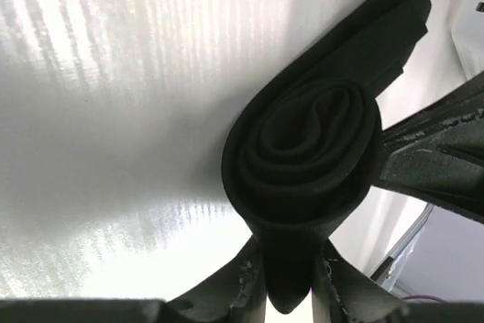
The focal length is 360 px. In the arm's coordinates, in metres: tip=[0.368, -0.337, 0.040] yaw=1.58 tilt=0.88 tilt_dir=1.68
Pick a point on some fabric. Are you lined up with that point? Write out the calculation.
Fabric: pixel (301, 153)
Where the gripper would land if it went straight down: (230, 198)
Gap right in the picture ≈ 0.008 m
Gap up in the picture ≈ 0.039 m
Picture right, in the arm's axes = (cos(yaw), sin(yaw)) = (cos(1.58), sin(1.58)) = (-0.009, 1.000)
Picture up, in the arm's axes = (-sin(yaw), cos(yaw)) = (-1.000, -0.009)
Move = gap right * picture right + gap up * picture up = 0.008 * (-0.009, 1.000) + 0.039 * (-1.000, -0.009) = (-0.039, 0.008) m
New position = tip + move = (0.368, -0.337) + (-0.039, 0.008) = (0.329, -0.329) m
Distance to move = sqrt((-0.039)^2 + 0.008^2) = 0.040 m
Lined up (within 0.02 m)? 0.040 >= 0.02, so no
